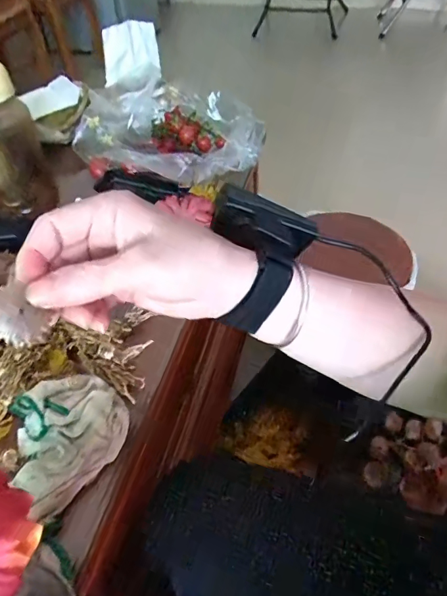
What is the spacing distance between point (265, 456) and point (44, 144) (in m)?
0.645

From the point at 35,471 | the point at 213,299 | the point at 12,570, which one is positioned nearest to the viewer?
the point at 12,570

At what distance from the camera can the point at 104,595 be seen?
0.404 meters

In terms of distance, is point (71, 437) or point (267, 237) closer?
point (267, 237)

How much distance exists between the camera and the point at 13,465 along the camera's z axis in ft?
1.184

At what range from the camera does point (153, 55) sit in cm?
71.0

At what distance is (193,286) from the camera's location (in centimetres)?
26.6

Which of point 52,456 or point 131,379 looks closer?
point 52,456

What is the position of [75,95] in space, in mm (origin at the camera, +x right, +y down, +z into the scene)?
(-251, -344, 744)

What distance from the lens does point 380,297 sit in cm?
31.0

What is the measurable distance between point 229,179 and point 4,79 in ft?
0.968

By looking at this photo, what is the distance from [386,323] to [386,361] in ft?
0.090

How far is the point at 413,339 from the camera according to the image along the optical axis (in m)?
0.310

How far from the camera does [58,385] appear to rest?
384 mm

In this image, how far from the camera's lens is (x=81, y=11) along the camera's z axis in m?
2.054

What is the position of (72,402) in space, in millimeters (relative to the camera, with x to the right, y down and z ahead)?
(-132, 91, 382)

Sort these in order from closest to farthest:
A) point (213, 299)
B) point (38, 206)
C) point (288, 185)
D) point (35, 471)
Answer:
point (213, 299)
point (35, 471)
point (38, 206)
point (288, 185)

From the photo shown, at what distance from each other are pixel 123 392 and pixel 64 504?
0.342 feet

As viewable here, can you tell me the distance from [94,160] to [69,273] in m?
0.471

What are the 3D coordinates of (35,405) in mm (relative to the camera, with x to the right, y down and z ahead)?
(-158, 91, 369)

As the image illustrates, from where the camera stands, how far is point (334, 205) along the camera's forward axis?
1.638 meters

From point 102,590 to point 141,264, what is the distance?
0.339 metres
